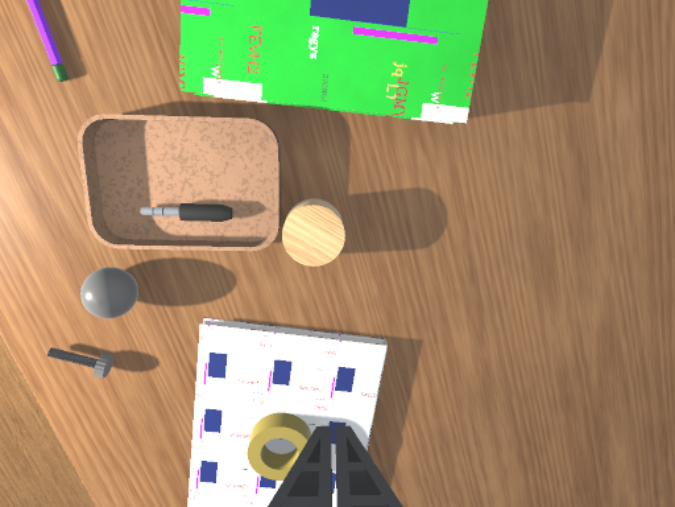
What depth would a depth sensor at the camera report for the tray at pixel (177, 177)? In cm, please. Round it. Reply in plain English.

The tray at pixel (177, 177) sits about 33 cm away.

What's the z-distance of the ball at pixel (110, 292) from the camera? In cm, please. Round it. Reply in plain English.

That's 32 cm.

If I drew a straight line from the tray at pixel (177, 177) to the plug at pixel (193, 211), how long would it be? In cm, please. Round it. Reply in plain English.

Close to 3 cm.

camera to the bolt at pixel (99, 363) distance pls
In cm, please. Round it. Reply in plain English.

Estimated at 36 cm.

